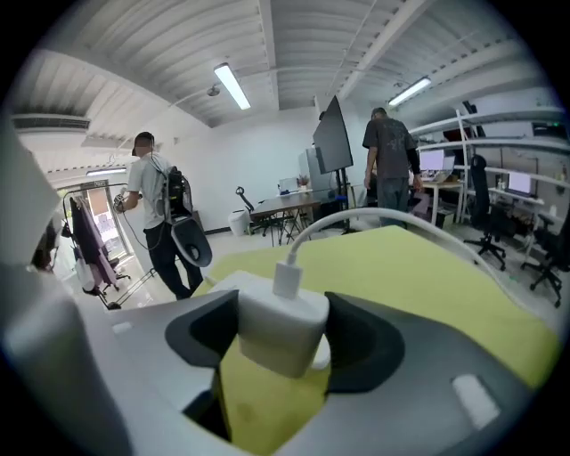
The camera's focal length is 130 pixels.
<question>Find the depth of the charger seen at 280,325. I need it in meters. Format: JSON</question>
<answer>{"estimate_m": 0.06}</answer>
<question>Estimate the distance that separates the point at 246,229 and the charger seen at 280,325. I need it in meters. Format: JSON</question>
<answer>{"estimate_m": 3.17}</answer>
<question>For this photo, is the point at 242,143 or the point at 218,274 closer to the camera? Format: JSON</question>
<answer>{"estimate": "point at 218,274"}</answer>
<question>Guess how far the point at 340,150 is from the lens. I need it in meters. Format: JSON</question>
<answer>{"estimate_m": 1.22}</answer>
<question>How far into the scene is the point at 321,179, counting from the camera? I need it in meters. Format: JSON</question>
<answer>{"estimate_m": 2.47}</answer>
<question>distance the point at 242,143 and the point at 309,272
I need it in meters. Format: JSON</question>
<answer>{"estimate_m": 3.41}</answer>
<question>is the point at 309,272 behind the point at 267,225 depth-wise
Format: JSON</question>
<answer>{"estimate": false}</answer>
